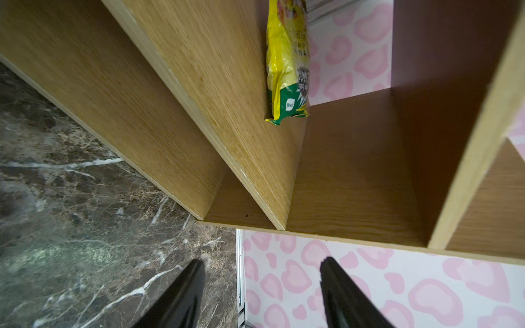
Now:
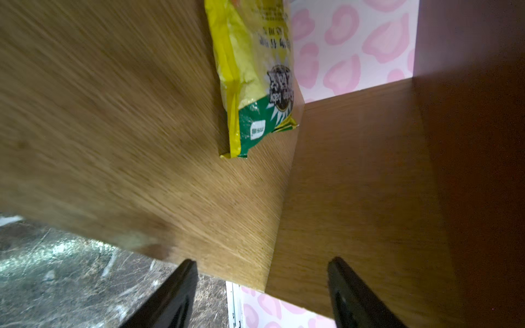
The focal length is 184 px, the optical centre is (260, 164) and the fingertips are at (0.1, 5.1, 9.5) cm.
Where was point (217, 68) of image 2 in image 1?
[268, 64]
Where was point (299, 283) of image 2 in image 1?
[312, 221]
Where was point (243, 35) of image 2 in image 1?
[287, 44]
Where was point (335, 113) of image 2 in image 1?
[334, 111]
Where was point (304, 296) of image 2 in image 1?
[316, 228]
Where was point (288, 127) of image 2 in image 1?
[302, 114]
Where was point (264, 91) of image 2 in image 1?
[296, 80]
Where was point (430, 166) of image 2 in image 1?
[402, 142]
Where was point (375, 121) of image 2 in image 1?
[363, 116]
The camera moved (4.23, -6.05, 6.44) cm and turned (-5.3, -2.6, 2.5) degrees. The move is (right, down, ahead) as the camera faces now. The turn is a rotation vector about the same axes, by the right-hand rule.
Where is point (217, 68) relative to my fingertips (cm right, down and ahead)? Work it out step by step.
Same point in image 1: (268, 64)
Lens distortion: small
Without the rotation = (268, 64) rotated by (5.3, 2.6, -2.5) degrees = (272, 40)
Shift in x = 272 - 217 = 55 px
Pixels from centre = 272 - 260 = 12 px
Depth = (focal length × move right - pixels from centre × move ahead) / shift = (184 × 4.23 - 12 × 6.44) / 55 = (778.32 - 77.28) / 55 = 701.04 / 55 = 12.7 cm
Right of the camera ≈ -3.0 cm
Down from the camera ≈ -6.2 cm
Offset = (right, down, depth) - fingertips = (-3.0, -6.2, 12.7) - (0.1, 5.1, 9.5) = (-3.1, -11.3, 3.2) cm
Between the fingers? no
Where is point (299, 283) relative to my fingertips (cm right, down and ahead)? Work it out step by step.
Same point in image 1: (312, 221)
Lens distortion: small
Without the rotation = (312, 221) rotated by (5.3, 2.6, -2.5) degrees = (322, 201)
Shift in y = 201 - 283 = -82 px
Pixels from centre = 201 - 164 = 37 px
Depth = (focal length × move down - pixels from centre × move ahead) / shift = (184 × (-6.05) - 37 × 6.44) / (-82) = (-1113.2 - 238.28) / (-82) = -1351.48 / (-82) = 16.5 cm
Right of the camera ≈ 3.5 cm
Down from the camera ≈ 10.0 cm
Offset = (right, down, depth) - fingertips = (3.5, 10.0, 16.5) - (0.1, 5.1, 9.5) = (3.4, 4.9, 7.0) cm
Between the fingers? no
